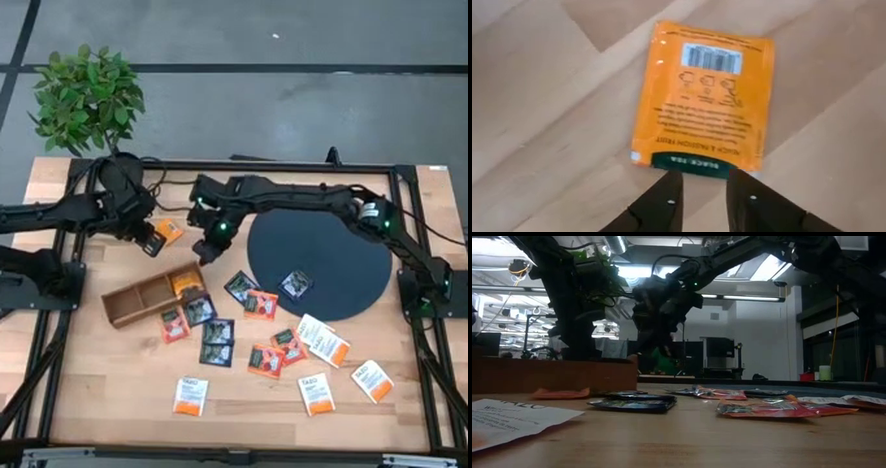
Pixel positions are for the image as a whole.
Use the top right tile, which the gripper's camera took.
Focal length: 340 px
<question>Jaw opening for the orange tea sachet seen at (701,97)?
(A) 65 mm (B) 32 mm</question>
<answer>A</answer>
